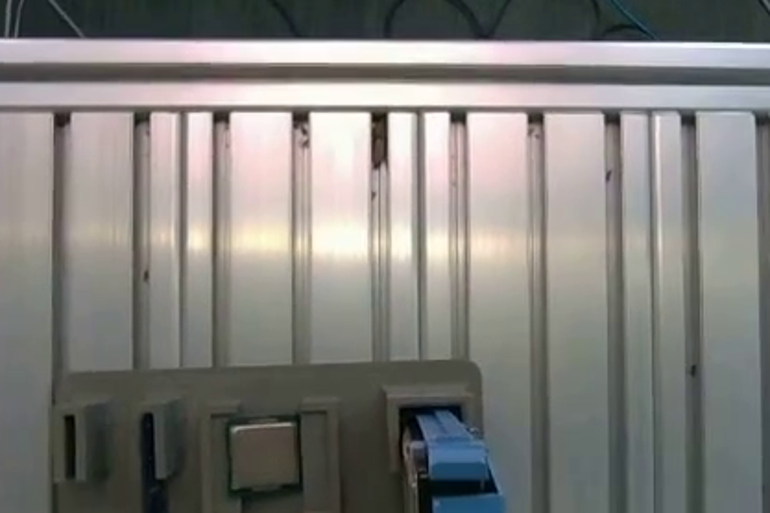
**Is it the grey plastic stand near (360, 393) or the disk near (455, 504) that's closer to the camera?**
disk

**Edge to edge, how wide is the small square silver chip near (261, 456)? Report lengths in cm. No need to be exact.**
3

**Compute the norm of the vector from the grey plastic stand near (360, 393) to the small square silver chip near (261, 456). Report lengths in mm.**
56

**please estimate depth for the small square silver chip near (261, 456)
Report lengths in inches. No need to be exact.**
14

